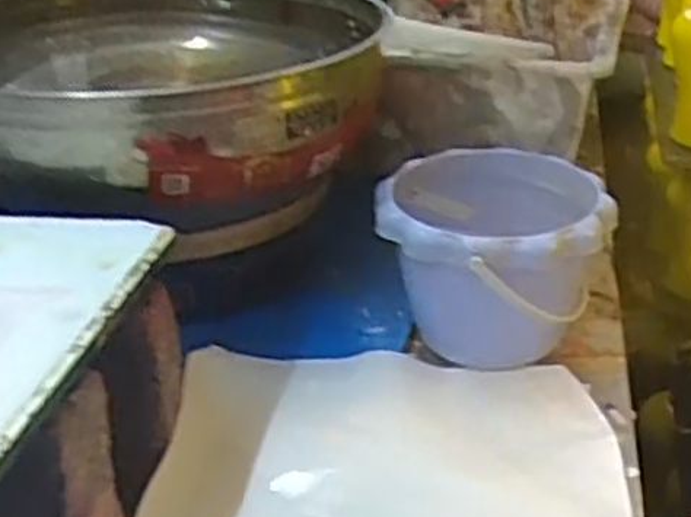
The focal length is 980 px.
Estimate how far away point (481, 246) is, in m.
0.645
